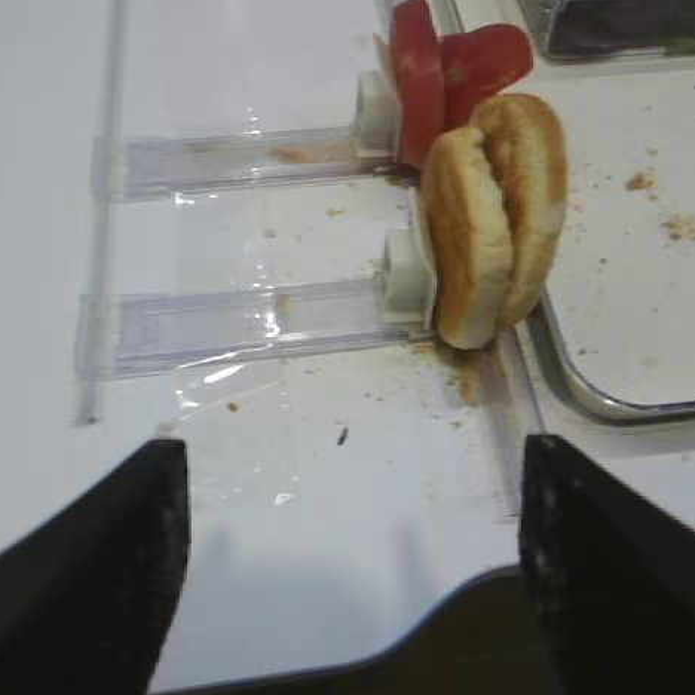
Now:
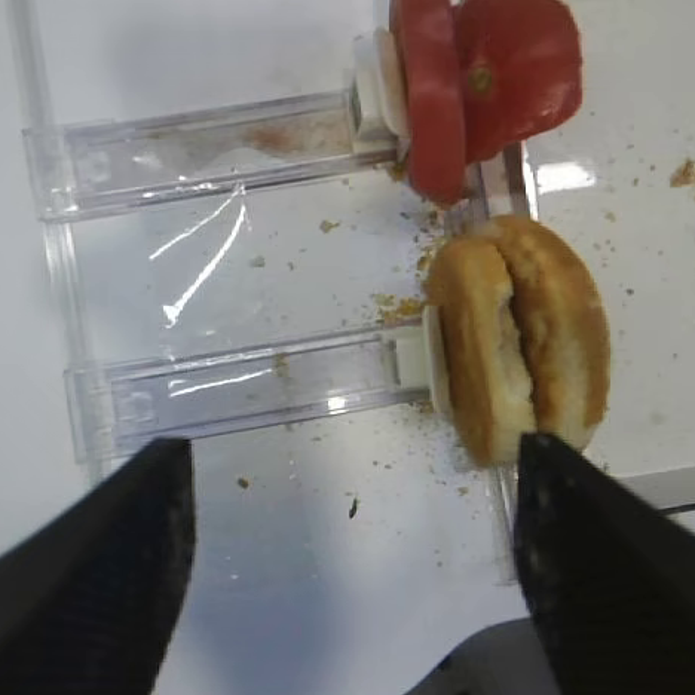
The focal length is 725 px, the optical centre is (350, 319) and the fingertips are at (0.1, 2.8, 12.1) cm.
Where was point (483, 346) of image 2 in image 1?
[460, 171]
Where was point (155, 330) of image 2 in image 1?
[171, 278]
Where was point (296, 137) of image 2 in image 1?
[311, 154]
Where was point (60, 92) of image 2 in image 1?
[129, 127]
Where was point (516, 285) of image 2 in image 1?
[487, 134]
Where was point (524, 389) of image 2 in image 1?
[498, 194]
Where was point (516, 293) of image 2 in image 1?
[487, 137]
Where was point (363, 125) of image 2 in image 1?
[364, 127]
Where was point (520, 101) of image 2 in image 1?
[487, 75]
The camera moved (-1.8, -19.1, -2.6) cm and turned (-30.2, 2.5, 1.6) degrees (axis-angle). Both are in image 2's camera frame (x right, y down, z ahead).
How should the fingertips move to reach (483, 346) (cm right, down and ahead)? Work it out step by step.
Same point in image 1: (460, 171)
Lens distortion: small
Without the rotation = (460, 171) rotated by (30.2, -2.5, -1.6) degrees = (444, -329)
Parallax in y = -329 − 346 = -675 px
Pixels from centre = -329 − 319 = -648 px
Depth = (focal length × move down − pixels from centre × move ahead) ÷ parallax = (725 × (-19.1) − (-648) × (-2.6)) ÷ (-675) = (-13847.5 − 1684.8) ÷ (-675) = -15532.3 ÷ (-675) = 23.0 cm
Right of the camera = (x − centre x) × depth ÷ focal length = (483 − 350) × 23.0 ÷ 725 = 4.2 cm
Down from the camera = (y − centre y) × depth ÷ focal length = (346 − 319) × 23.0 ÷ 725 = 0.9 cm
Offset = (right, down, depth) − fingertips = (4.2, 0.9, 23.0) − (0.1, 2.8, 12.1) = (4.1, -1.9, 10.9) cm
Between the fingers? no
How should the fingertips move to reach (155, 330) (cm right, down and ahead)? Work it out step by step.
Same point in image 1: (171, 278)
Lens distortion: small
Without the rotation = (171, 278) rotated by (30.2, -2.5, -1.6) degrees = (90, -156)
Parallax in y = -156 − 330 = -486 px
Pixels from centre = -156 − 319 = -475 px
Depth = (focal length × move down − pixels from centre × move ahead) ÷ parallax = (725 × (-19.1) − (-475) × (-2.6)) ÷ (-486) = (-13847.5 − 1235) ÷ (-486) = -15082.5 ÷ (-486) = 31.0 cm
Right of the camera = (x − centre x) × depth ÷ focal length = (155 − 350) × 31.0 ÷ 725 = -8.3 cm
Down from the camera = (y − centre y) × depth ÷ focal length = (330 − 319) × 31.0 ÷ 725 = 0.5 cm
Offset = (right, down, depth) − fingertips = (-8.3, 0.5, 31.0) − (0.1, 2.8, 12.1) = (-8.4, -2.3, 18.9) cm
Between the fingers? no
